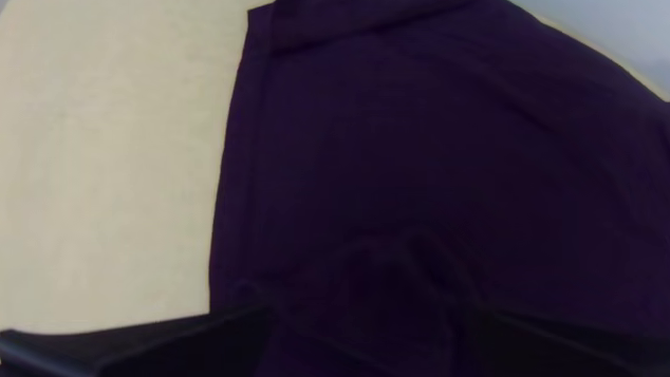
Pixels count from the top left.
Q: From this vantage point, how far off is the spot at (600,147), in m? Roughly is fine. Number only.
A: 0.25
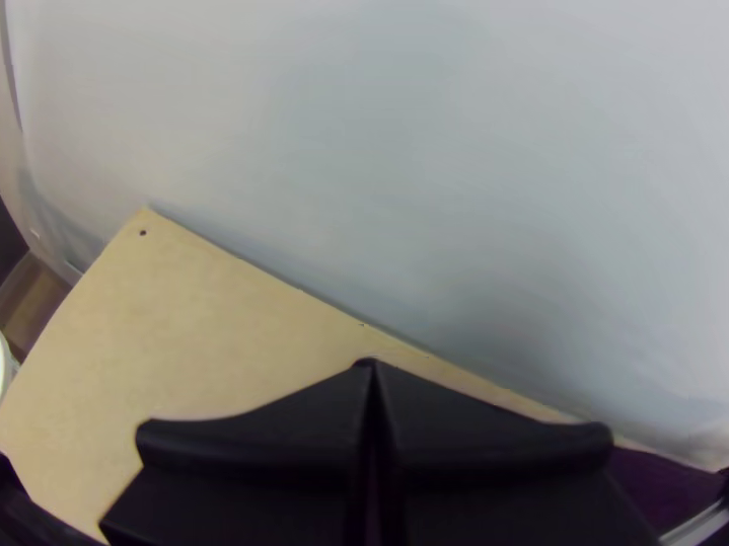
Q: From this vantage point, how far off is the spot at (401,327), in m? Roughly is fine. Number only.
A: 0.34
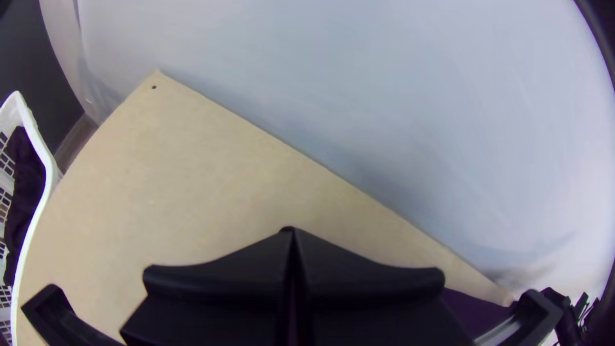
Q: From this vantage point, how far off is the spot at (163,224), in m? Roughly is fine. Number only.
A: 0.18
